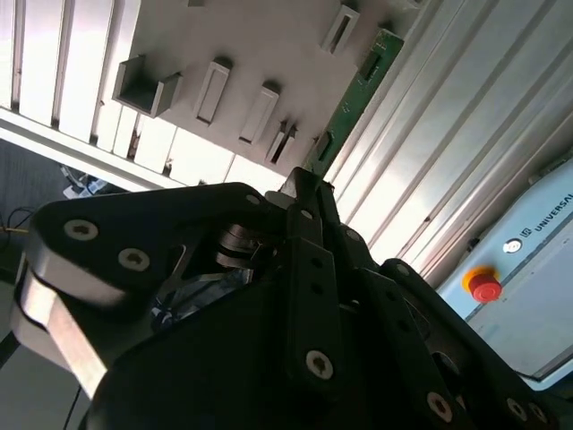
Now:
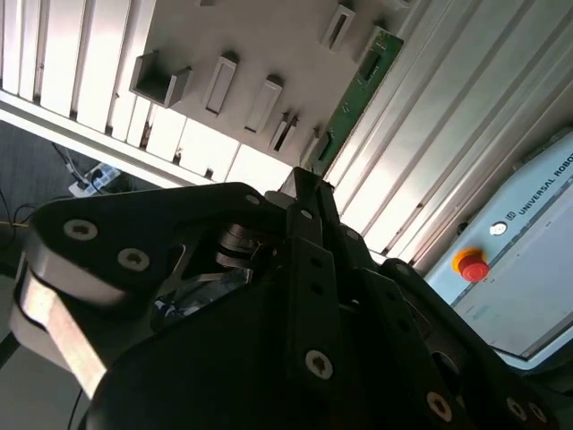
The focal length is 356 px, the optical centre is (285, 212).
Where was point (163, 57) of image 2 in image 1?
[150, 63]
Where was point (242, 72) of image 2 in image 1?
[235, 78]
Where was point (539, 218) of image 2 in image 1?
[557, 234]
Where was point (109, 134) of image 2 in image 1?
[94, 144]
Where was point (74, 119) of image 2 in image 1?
[56, 128]
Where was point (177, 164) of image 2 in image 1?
[167, 176]
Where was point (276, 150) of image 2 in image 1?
[273, 161]
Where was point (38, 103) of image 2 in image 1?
[16, 111]
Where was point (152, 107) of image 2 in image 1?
[140, 116]
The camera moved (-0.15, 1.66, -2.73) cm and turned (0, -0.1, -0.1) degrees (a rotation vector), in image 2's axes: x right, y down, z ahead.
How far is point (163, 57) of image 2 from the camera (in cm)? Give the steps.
In image 1: (150, 63)
Lens distortion: small
Corrected for the turn = (150, 63) rotated by (0, 0.1, 0.1) degrees = (151, 63)
Parallax in x = 151 - 163 = -12 px
Pixels from centre = 151 - 285 = -134 px
Depth = (focal length × move right - pixels from centre × move ahead) / parallax = (356 × (-0.15) - (-134) × (-2.73)) / (-12) = (-53.4 - 365.82) / (-12) = -419.22 / (-12) = 34.9 cm
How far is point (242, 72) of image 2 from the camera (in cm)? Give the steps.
In image 1: (235, 78)
Lens distortion: small
Corrected for the turn = (235, 78) rotated by (0, 0.1, 0.1) degrees = (236, 78)
Parallax in x = 236 - 242 = -6 px, too small to triangulate
Depth ≈ 34.4 cm
